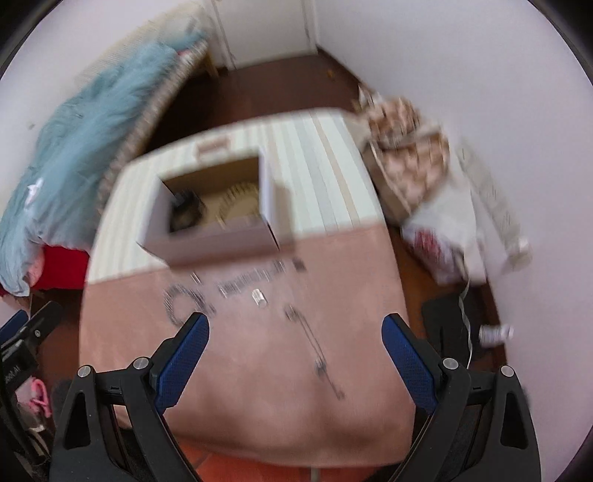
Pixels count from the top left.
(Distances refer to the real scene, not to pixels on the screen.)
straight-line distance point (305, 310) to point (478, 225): 68 centimetres
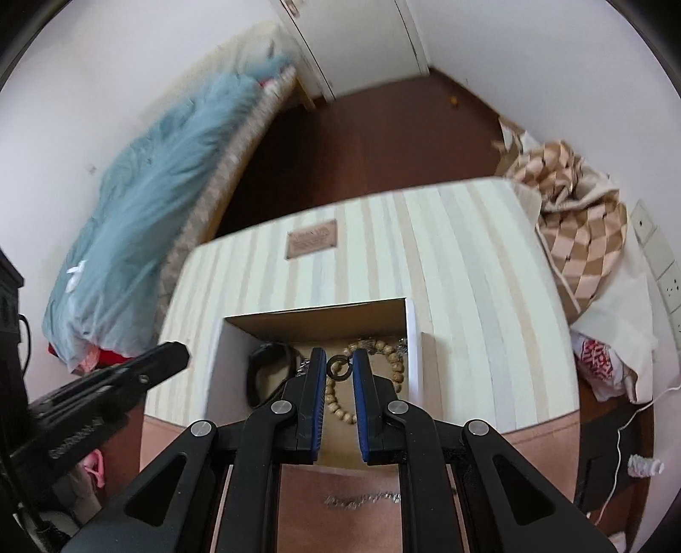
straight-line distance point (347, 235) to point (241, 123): 86 centimetres
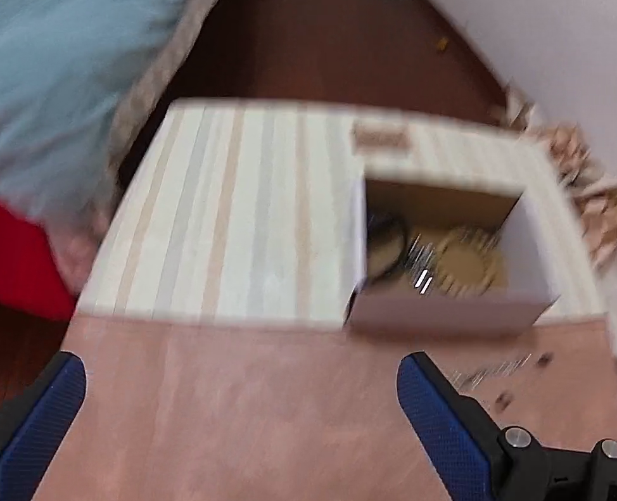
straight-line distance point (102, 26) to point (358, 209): 45 centimetres
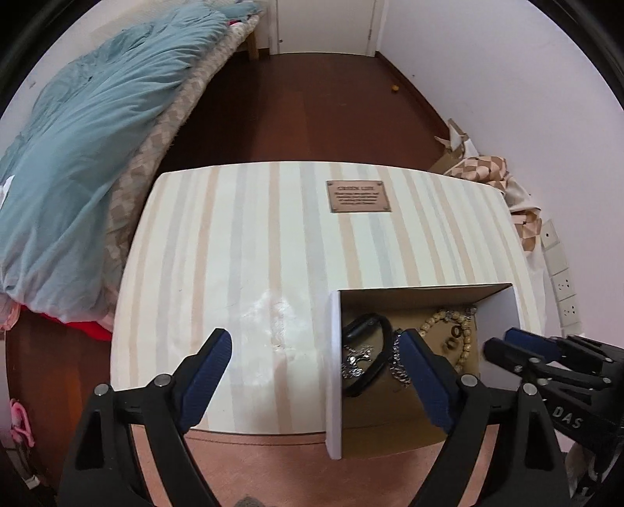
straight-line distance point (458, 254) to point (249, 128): 109 centimetres
